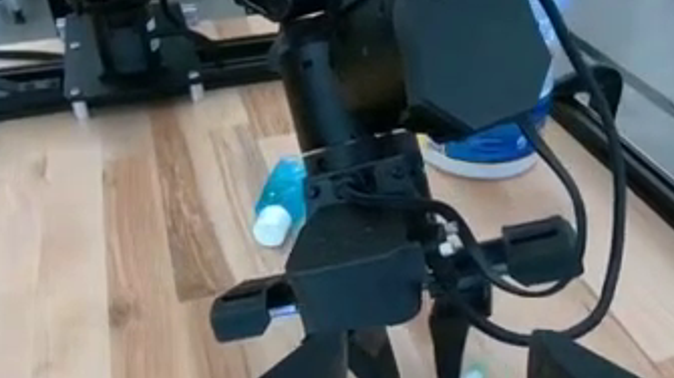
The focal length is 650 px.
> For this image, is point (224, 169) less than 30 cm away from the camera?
no
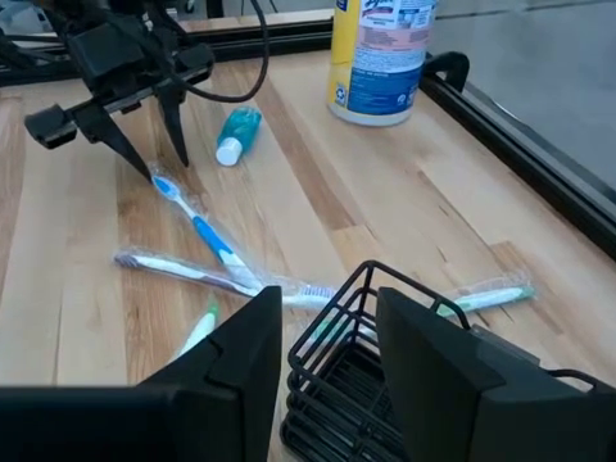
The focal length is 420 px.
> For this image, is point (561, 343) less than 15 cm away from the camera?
no
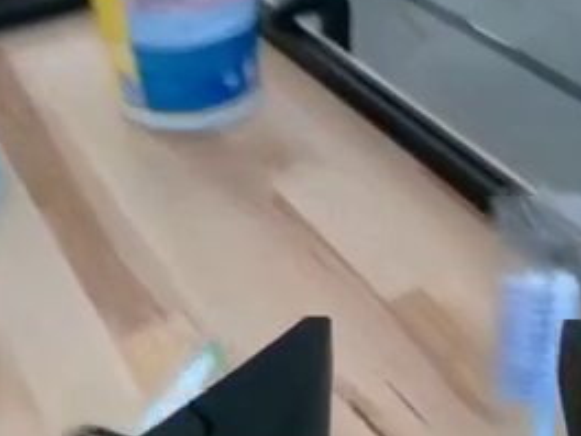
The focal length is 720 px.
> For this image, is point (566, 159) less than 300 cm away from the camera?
yes
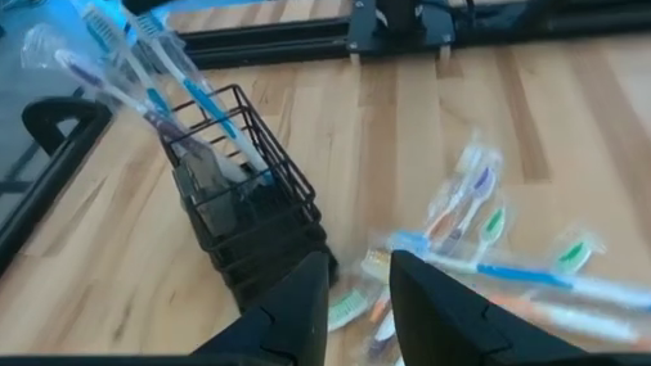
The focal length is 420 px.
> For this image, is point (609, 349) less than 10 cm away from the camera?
no
